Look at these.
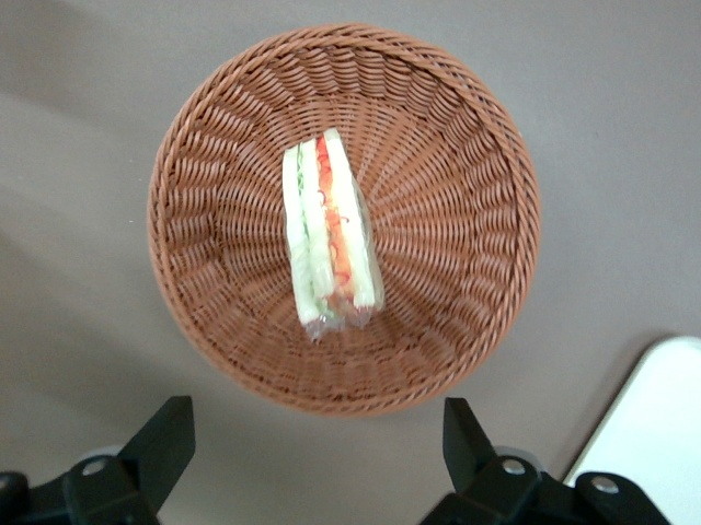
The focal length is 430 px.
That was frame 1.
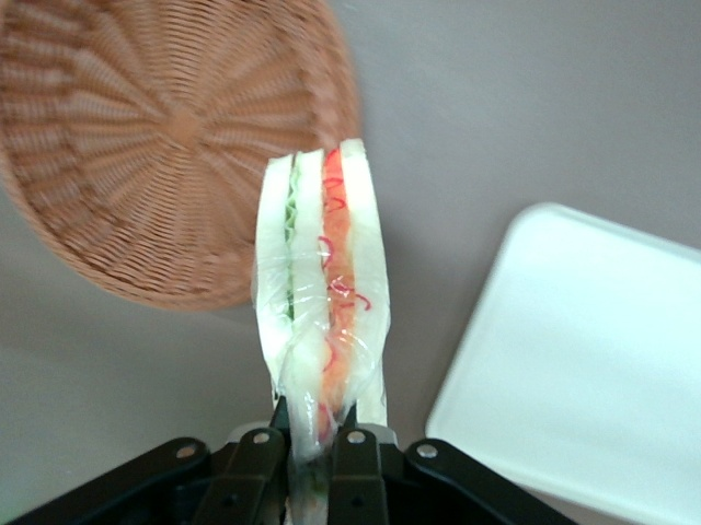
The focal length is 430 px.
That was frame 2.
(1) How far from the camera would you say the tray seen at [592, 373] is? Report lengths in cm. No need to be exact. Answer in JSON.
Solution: {"value_cm": 39}
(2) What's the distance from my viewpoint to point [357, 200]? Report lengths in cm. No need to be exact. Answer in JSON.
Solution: {"value_cm": 17}
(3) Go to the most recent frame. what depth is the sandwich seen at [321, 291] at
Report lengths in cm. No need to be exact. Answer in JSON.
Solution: {"value_cm": 15}
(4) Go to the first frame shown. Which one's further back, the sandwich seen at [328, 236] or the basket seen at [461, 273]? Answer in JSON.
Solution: {"value": "basket"}
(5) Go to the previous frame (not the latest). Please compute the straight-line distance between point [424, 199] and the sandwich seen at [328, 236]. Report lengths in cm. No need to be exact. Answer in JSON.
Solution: {"value_cm": 11}
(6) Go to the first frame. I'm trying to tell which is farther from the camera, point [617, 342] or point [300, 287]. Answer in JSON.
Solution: {"value": "point [617, 342]"}
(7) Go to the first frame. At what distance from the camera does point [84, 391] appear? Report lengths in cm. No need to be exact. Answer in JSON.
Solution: {"value_cm": 42}
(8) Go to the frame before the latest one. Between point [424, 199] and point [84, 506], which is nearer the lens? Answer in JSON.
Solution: {"value": "point [84, 506]"}
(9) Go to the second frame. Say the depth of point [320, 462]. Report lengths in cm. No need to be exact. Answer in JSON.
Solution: {"value_cm": 12}
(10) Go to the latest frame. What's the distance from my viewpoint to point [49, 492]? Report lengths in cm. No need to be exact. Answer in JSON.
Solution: {"value_cm": 49}
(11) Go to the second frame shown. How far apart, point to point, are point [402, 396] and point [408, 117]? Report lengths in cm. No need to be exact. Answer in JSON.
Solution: {"value_cm": 26}
